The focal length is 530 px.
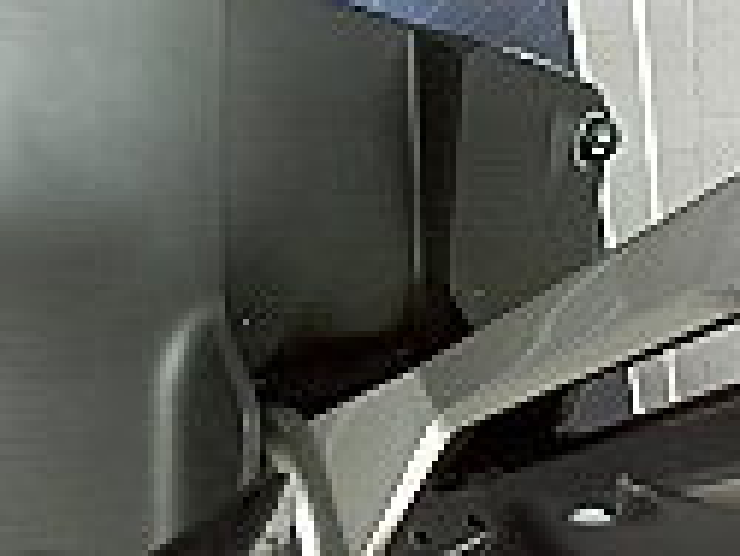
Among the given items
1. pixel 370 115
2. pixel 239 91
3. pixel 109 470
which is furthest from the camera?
pixel 370 115

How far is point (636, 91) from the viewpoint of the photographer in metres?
0.92

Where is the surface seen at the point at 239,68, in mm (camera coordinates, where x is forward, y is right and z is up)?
(327, -80, 130)

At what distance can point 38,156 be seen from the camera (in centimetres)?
22.8

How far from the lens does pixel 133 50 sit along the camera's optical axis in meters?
0.25

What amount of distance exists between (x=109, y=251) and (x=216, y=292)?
6.0cm

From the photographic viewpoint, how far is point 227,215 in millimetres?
325

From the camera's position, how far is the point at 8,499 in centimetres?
23.9

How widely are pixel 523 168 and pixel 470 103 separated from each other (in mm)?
85

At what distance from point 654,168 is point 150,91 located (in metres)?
0.93

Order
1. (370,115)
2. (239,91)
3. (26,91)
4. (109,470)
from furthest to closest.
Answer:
(370,115) → (239,91) → (109,470) → (26,91)

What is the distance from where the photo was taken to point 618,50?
0.90 meters

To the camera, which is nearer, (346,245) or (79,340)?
(79,340)

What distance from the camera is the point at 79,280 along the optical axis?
24.5cm

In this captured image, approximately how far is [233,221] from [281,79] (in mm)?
99

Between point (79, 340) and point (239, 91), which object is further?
point (239, 91)

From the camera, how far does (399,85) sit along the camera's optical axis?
41.1 centimetres

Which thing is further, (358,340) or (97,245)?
(358,340)

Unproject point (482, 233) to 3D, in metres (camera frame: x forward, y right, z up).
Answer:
(0.434, 0.090, 0.036)

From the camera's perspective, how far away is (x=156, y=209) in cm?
26.4

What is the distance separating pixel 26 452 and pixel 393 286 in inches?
10.42

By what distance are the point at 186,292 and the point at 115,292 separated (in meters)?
0.04

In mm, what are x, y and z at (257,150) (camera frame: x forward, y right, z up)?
(336, -71, 81)
